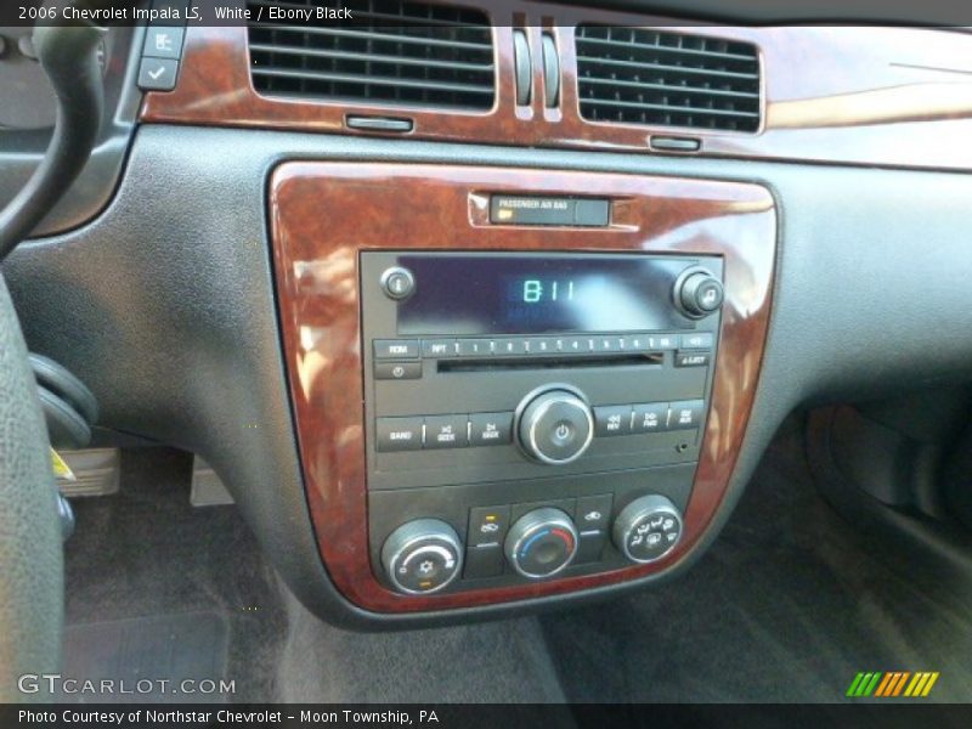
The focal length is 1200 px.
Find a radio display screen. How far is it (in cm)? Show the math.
Pixel: (540, 294)
Opposite edges: (399, 304), (671, 292)
Span in the image = sqrt((671 - 399)**2 + (304 - 292)**2) = 272 px
Actual span ~ 15.2 cm
Distance from the camera = focal length * actual span / span in the image = 1200 * 15.2 / 272 = 67.1 cm
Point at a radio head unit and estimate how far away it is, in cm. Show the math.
Pixel: (530, 411)
Opposite edges: (369, 518), (722, 277)
Span in the image = sqrt((722 - 369)**2 + (518 - 277)**2) = 427 px
Actual span ~ 24.3 cm
Distance from the camera = focal length * actual span / span in the image = 1200 * 24.3 / 427 = 68.3 cm
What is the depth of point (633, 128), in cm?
67.1
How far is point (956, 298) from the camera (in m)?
0.775
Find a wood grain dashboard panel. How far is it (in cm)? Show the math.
Pixel: (463, 224)
Opposite edges: (284, 355), (773, 267)
Span in the image = sqrt((773 - 284)**2 + (355 - 267)**2) = 497 px
Actual span ~ 27.2 cm
Distance from the camera = focal length * actual span / span in the image = 1200 * 27.2 / 497 = 65.7 cm
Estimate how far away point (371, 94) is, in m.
0.631
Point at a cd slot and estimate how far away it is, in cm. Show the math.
Pixel: (551, 362)
Opposite edges: (439, 365), (662, 357)
Span in the image = sqrt((662 - 439)**2 + (365 - 357)**2) = 223 px
Actual span ~ 12.6 cm
Distance from the camera = focal length * actual span / span in the image = 1200 * 12.6 / 223 = 67.8 cm
